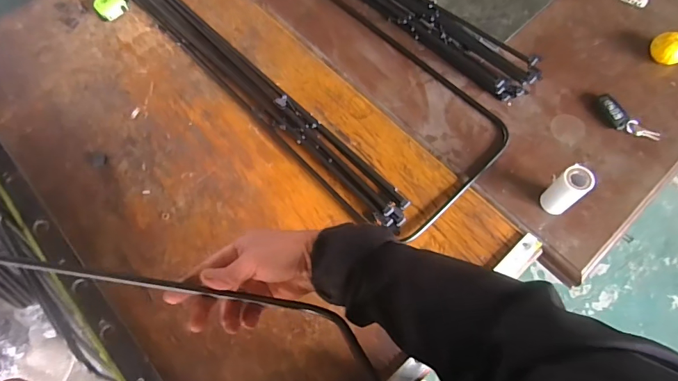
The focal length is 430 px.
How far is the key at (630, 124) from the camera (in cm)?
79.7
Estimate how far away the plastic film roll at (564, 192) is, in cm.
70.2
